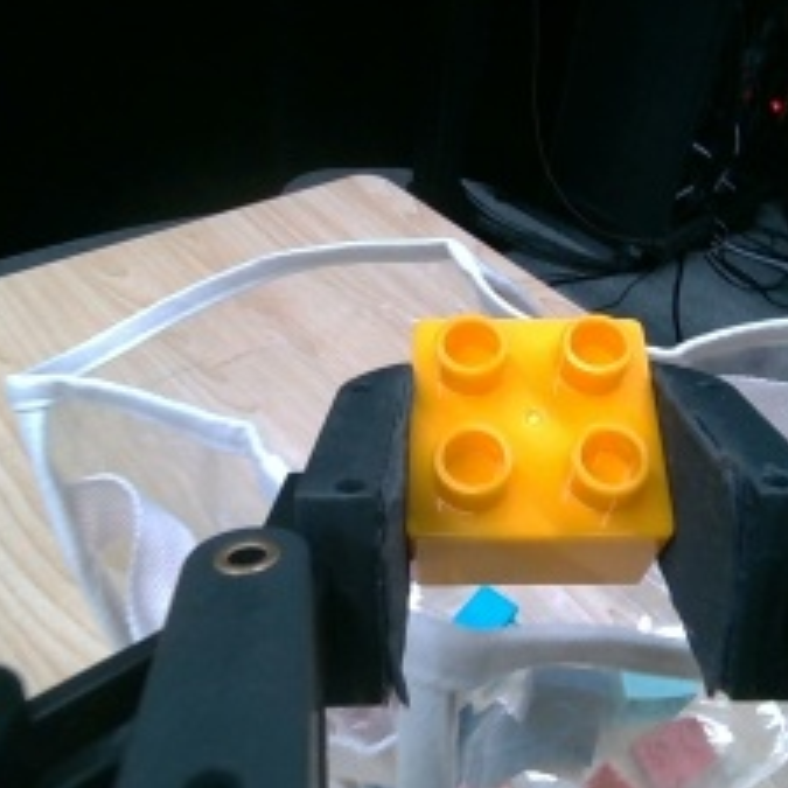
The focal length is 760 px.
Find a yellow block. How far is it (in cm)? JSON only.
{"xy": [534, 443], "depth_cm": 9.8}
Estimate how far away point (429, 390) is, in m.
0.106
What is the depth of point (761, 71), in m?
1.942
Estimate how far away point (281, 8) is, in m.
1.370
